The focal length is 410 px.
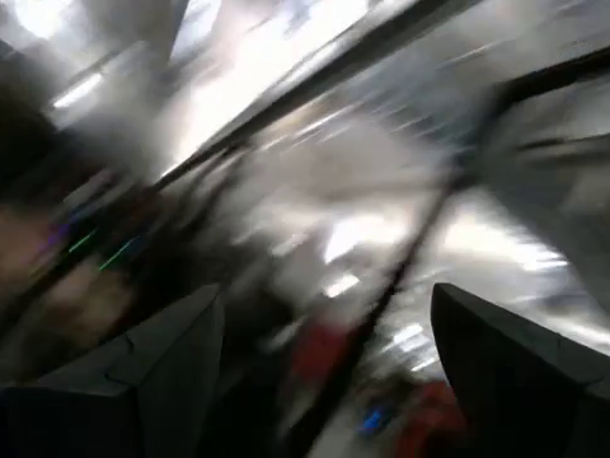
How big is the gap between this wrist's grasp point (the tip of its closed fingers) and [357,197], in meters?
3.738

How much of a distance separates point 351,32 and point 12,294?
5.547 feet

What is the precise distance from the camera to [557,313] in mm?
3889

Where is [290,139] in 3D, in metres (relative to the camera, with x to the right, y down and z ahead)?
(-0.134, -0.800, 3.688)

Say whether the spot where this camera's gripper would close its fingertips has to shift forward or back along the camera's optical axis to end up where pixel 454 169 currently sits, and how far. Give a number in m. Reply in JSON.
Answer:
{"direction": "forward", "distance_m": 0.686}

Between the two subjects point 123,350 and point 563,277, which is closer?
point 123,350

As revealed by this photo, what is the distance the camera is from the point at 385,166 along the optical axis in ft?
12.119

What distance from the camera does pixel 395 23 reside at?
4.922ft

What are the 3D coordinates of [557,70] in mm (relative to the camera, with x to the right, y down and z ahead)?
(442, -277, 728)

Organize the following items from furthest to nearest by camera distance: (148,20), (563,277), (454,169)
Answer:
(148,20)
(563,277)
(454,169)

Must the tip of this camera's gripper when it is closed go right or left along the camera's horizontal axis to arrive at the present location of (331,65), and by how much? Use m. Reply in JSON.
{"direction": "right", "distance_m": 0.116}

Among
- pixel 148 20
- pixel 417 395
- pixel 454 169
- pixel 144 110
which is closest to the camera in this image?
pixel 454 169

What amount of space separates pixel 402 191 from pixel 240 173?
1468 millimetres

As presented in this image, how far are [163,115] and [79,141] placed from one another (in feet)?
2.885

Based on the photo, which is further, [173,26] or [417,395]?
[417,395]

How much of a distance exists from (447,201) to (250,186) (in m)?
2.982

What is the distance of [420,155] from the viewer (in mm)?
3416

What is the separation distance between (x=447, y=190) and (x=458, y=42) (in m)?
1.903

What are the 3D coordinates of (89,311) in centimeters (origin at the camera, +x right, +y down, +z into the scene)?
(-89.4, 33.9, 167.3)

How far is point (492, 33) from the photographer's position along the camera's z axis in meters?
2.168

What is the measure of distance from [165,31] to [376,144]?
2152 mm

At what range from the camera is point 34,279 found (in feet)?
5.104

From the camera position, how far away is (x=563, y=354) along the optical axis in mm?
69

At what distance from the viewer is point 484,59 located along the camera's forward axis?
231.4 centimetres

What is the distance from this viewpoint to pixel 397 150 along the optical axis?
3.545 metres

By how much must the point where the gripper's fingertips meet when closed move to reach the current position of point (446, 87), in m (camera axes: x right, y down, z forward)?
(0.878, -0.908, 2.488)

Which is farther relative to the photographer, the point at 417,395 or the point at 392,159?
the point at 417,395
